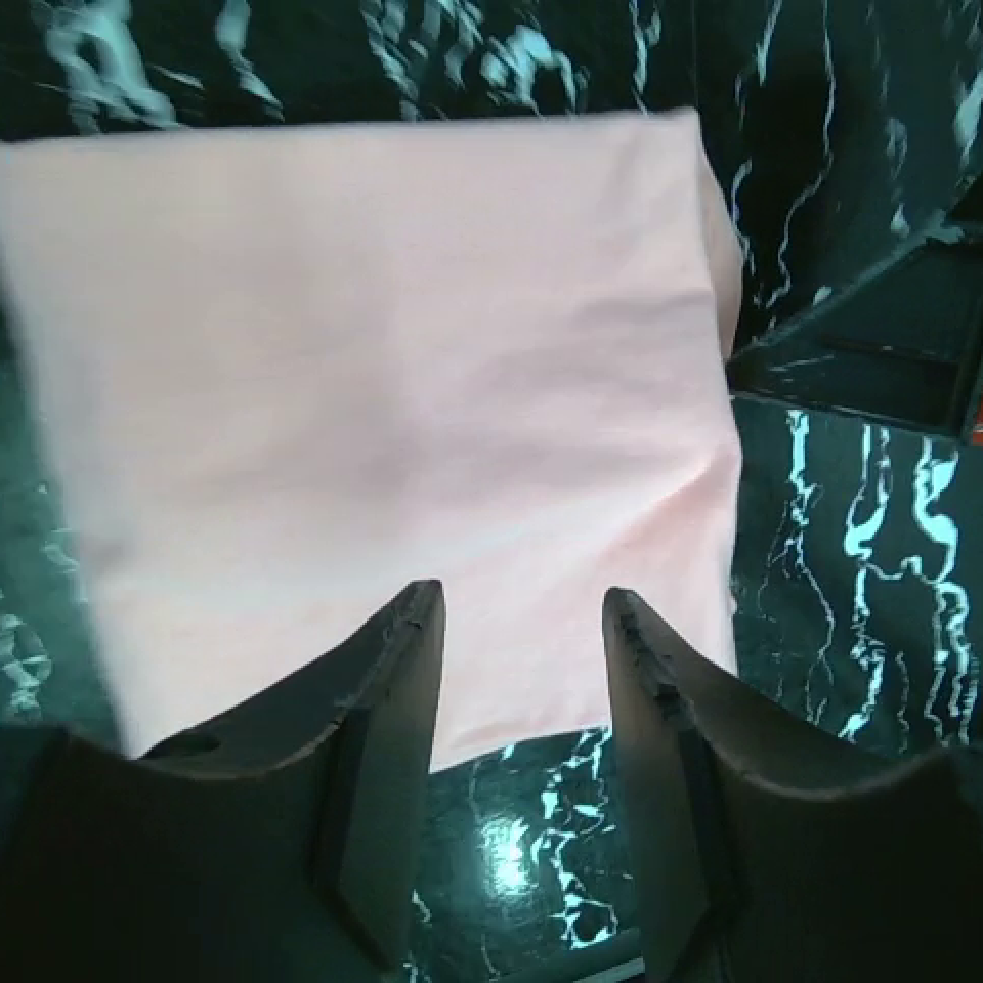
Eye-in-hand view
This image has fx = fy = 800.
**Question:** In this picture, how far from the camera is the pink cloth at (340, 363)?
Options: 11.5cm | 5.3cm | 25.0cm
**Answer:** 25.0cm

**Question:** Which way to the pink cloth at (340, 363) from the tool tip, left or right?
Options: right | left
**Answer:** left

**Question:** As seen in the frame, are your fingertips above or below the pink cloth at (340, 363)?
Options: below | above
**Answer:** below

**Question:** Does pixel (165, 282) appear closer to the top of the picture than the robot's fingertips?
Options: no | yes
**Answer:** yes

